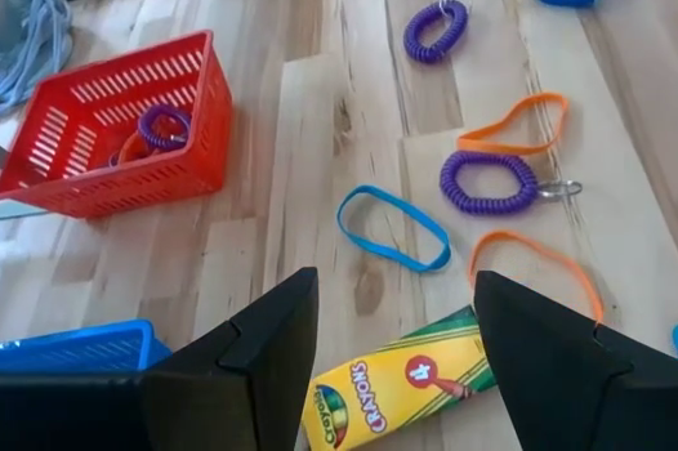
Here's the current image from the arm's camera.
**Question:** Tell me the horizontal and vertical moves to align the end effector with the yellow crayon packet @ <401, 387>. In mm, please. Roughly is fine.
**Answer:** right by 10 mm / down by 83 mm

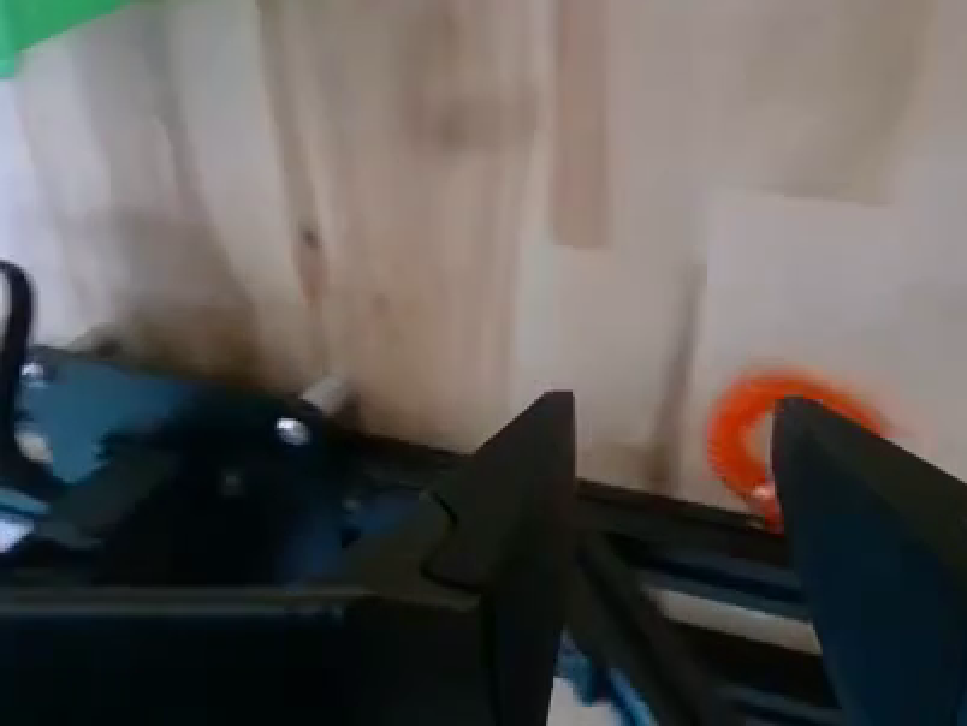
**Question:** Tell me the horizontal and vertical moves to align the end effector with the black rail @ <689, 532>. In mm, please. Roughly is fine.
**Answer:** right by 18 mm / down by 97 mm

